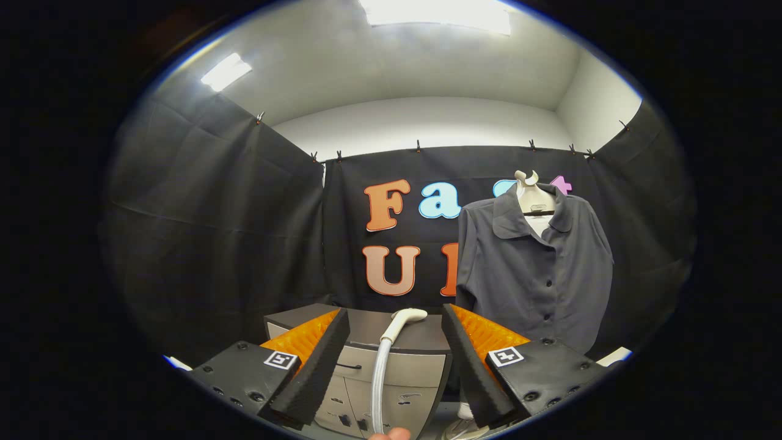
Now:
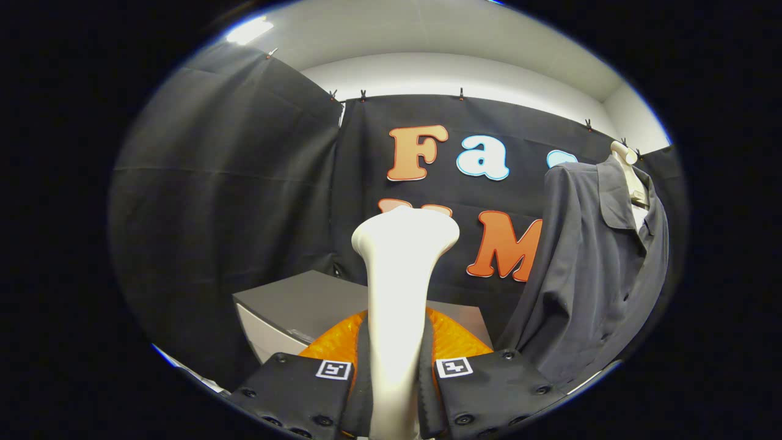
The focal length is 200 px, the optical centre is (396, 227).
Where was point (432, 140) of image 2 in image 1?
[398, 194]
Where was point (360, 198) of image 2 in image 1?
[347, 248]
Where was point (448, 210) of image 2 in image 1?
[417, 249]
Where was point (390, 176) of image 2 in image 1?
[368, 227]
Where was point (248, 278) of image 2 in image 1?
[267, 311]
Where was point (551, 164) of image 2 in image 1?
[495, 193]
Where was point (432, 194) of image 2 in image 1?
[403, 237]
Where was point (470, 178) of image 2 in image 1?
[431, 221]
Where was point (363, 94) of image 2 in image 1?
[339, 155]
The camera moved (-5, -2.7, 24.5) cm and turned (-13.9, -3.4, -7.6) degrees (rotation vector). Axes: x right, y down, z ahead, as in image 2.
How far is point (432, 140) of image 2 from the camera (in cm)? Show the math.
Match in image 1: (398, 194)
Lens distortion: too large to triangulate
Estimated depth ≈ 93.2 cm
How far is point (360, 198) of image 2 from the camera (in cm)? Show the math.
Match in image 1: (347, 248)
Lens distortion: small
With the camera's turn undone = (347, 248) rotated by (13.9, 3.4, 7.6) degrees = (360, 194)
Parallax in y = 194 - 198 = -4 px, too small to triangulate
Estimated depth ≈ 108.6 cm
